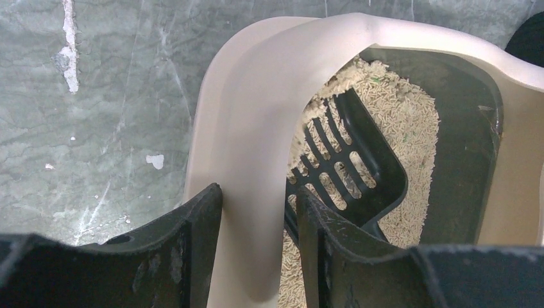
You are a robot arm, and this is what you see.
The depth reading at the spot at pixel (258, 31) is 17.9 centimetres.
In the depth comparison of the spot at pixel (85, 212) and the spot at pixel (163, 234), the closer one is the spot at pixel (163, 234).
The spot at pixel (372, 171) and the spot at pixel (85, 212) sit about 21.7 centimetres from each other.
